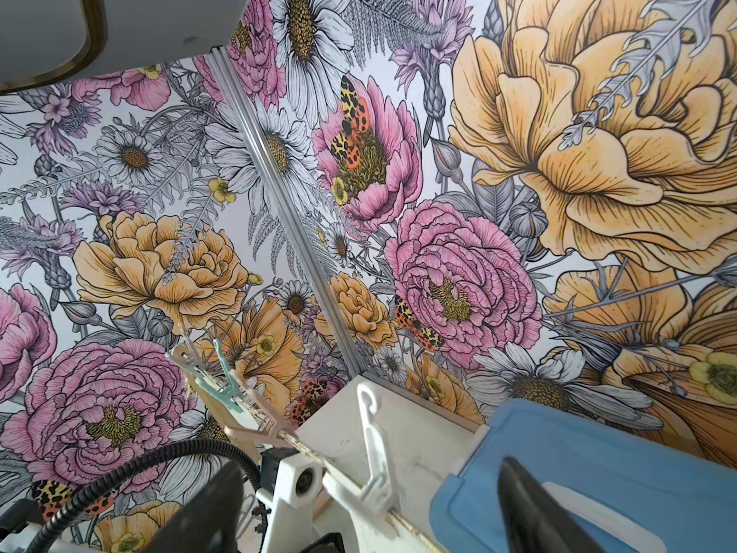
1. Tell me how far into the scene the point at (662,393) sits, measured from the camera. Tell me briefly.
Along the camera's viewing axis, the point at (662,393) is 41.3 cm out.
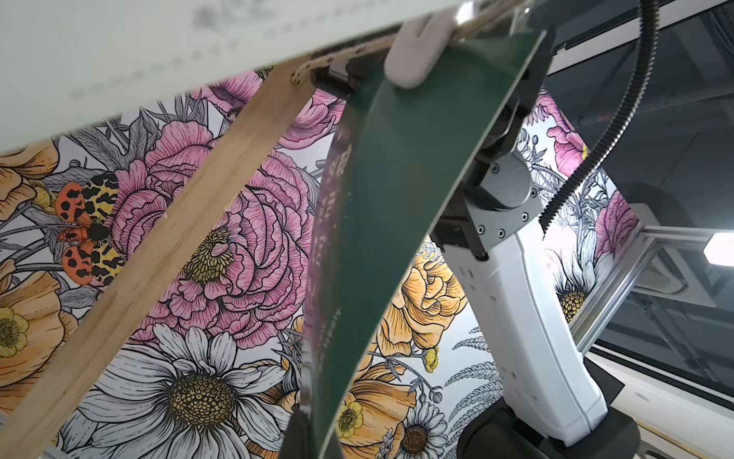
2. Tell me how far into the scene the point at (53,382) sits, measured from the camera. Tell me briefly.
Along the camera's viewing axis, the point at (53,382) is 18.8 cm out.
